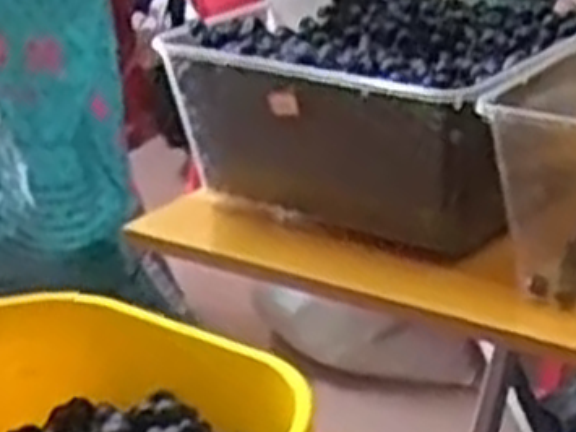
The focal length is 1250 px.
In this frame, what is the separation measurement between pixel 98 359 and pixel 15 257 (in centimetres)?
115.6

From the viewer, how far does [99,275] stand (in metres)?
1.795

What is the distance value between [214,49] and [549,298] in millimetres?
318

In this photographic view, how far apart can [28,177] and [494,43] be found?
81.5 centimetres

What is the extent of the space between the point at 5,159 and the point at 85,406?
1.079 metres

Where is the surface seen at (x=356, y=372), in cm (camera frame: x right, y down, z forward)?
(9.8, 22.5, 179.7)

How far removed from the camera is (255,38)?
3.293ft

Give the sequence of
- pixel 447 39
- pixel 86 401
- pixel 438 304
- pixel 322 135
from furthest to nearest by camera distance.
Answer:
pixel 447 39
pixel 322 135
pixel 438 304
pixel 86 401

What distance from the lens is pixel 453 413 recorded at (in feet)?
5.835

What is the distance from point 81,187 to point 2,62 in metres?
0.207

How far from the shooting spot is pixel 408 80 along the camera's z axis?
875 millimetres

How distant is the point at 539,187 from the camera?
3.663 ft

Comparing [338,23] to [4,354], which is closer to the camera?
[4,354]

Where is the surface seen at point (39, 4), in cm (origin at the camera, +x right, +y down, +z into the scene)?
(-30.2, -26.0, 160.3)

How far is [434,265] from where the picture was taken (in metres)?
0.926

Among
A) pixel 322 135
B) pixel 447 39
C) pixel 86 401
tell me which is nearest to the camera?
pixel 86 401

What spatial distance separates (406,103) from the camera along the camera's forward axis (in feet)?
2.846

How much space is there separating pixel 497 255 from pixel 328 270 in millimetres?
128

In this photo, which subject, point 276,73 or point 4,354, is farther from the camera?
point 276,73

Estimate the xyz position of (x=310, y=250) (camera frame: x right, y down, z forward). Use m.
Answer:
(0.018, 0.027, 0.961)

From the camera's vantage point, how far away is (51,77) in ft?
5.372

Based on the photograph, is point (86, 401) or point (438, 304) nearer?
point (86, 401)

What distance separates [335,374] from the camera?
1.800 m
